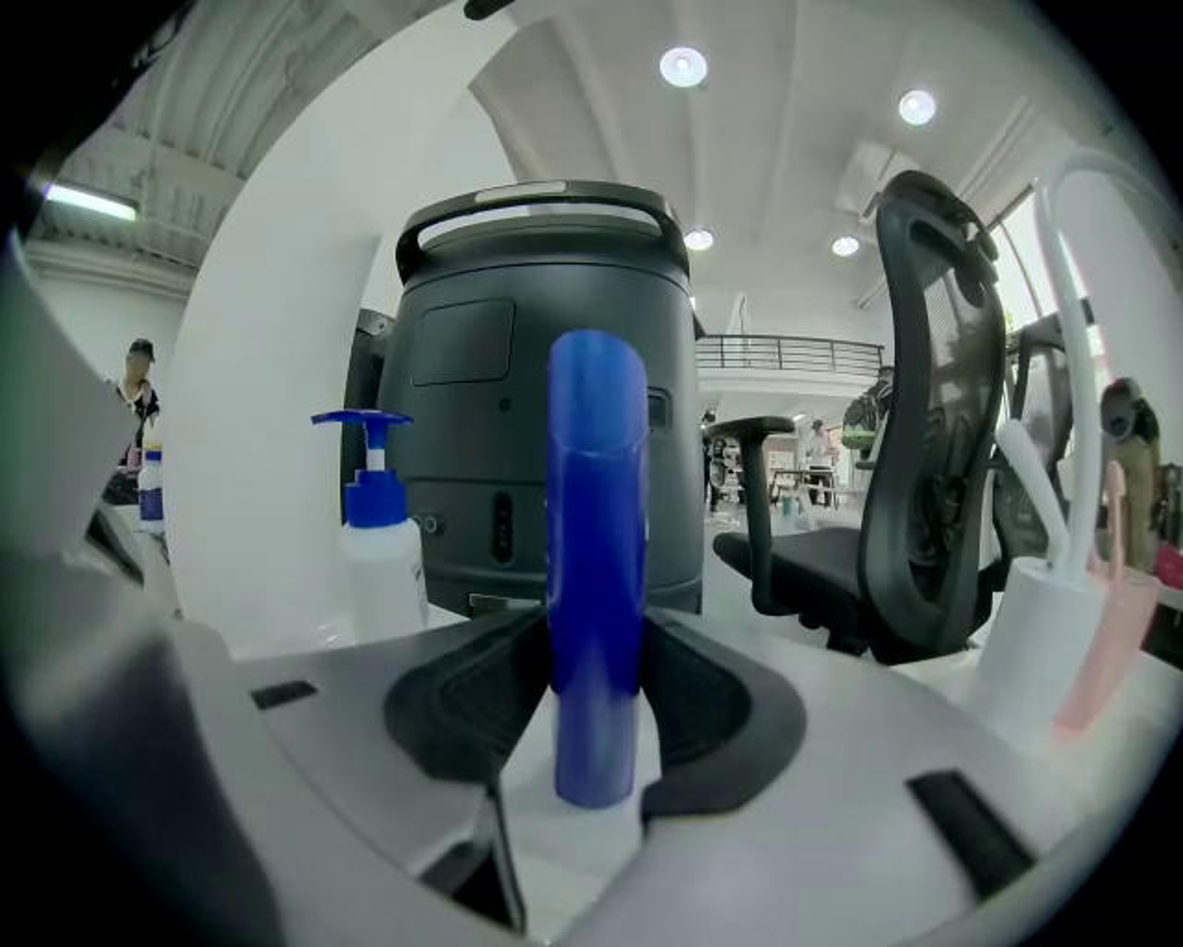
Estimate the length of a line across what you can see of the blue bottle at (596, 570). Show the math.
True size ≈ 2.7 cm
Edge pixels: (548, 570), (644, 570)
Size in the image = 644 - 548 = 96 px
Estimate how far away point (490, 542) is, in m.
0.345
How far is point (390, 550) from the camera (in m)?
0.101
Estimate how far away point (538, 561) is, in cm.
34.2
